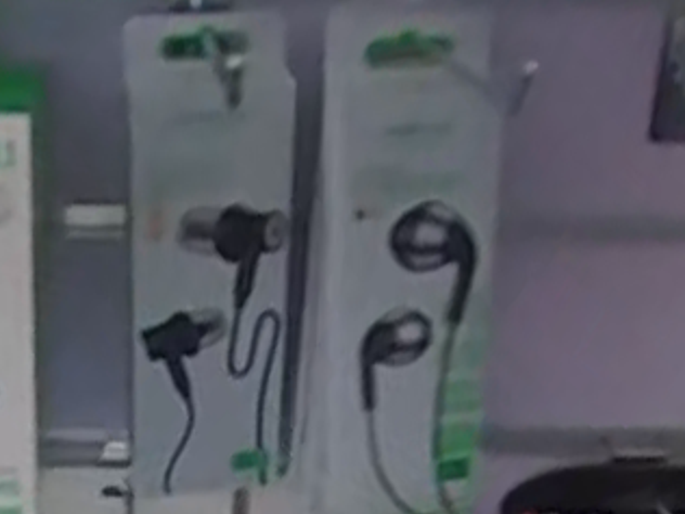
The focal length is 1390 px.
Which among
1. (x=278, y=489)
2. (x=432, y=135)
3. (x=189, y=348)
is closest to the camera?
(x=432, y=135)

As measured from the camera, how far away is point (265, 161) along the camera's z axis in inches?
19.52

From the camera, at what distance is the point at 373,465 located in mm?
525

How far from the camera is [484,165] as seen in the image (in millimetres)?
480

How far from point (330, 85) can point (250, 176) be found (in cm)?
5.0

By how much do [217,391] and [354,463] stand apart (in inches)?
2.35

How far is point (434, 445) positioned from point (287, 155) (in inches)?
4.86

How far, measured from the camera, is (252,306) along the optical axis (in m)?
0.52

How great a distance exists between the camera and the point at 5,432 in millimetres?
458

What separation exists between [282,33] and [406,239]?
83mm

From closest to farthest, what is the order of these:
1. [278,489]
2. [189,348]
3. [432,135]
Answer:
[432,135]
[189,348]
[278,489]

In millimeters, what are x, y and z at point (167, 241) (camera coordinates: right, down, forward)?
(-63, -6, 502)

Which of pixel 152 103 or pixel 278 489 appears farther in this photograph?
pixel 278 489

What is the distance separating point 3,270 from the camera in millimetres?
441

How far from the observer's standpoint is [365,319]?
49.5 centimetres

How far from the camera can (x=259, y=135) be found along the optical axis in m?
0.49

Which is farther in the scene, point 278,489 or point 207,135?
point 278,489

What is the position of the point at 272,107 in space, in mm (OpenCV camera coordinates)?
(-25, -52, 485)

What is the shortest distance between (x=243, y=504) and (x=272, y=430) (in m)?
0.06

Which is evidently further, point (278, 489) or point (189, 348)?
point (278, 489)

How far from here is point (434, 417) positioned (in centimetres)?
51.7

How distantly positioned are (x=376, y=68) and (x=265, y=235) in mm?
80

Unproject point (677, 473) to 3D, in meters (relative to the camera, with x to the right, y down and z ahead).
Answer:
(0.149, 0.097, 0.630)
